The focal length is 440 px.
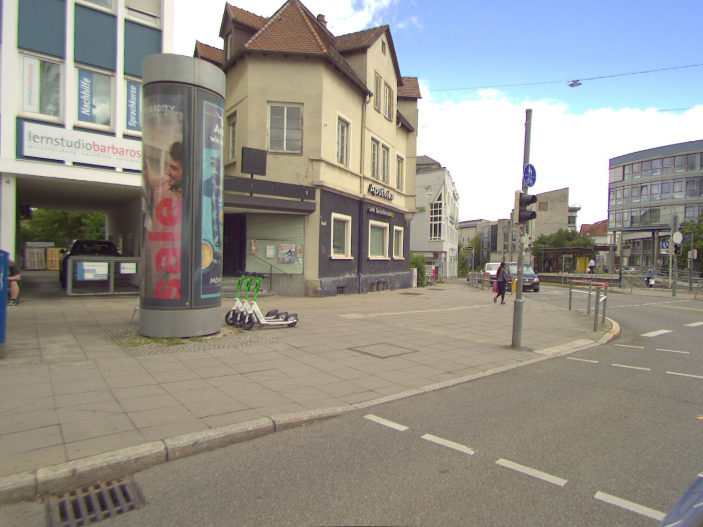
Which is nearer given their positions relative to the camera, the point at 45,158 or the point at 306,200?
the point at 45,158

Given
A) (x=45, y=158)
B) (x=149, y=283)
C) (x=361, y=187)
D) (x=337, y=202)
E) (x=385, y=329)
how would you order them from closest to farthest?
1. (x=149, y=283)
2. (x=385, y=329)
3. (x=45, y=158)
4. (x=337, y=202)
5. (x=361, y=187)

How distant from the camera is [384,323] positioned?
10445 millimetres

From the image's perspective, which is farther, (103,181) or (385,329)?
(103,181)

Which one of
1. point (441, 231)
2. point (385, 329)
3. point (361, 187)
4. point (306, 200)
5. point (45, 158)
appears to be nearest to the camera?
point (385, 329)

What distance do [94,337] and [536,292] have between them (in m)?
21.4

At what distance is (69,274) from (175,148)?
23.5 feet

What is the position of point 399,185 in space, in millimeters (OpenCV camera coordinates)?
(2771, -4316, 25131)

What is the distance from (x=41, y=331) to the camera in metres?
7.80

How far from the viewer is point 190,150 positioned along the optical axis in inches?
303

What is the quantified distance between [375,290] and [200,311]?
13.7 m

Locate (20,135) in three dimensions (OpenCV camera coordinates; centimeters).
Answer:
(-826, -308, 1107)

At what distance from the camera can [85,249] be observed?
15097mm

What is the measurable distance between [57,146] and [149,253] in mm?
6161

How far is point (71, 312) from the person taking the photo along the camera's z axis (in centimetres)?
1009

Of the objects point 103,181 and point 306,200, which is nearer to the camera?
point 103,181

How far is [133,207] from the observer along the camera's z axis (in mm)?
10085

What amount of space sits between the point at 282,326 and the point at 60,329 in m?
4.09

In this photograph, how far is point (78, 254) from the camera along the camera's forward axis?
14.8 meters

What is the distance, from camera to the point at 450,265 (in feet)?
158

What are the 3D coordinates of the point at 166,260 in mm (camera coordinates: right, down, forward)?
(-3209, -54, 7675)

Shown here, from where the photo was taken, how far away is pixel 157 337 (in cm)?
750

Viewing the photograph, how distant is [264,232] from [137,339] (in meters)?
8.98
